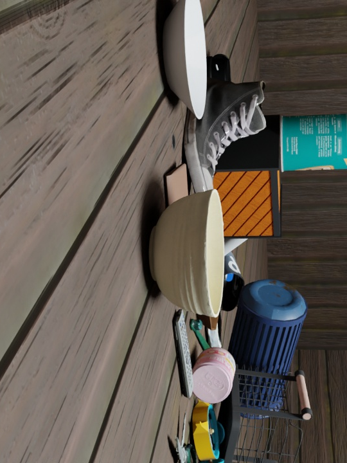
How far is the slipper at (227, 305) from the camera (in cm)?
118.0
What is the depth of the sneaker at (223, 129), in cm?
93.3
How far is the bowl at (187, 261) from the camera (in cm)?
69.7
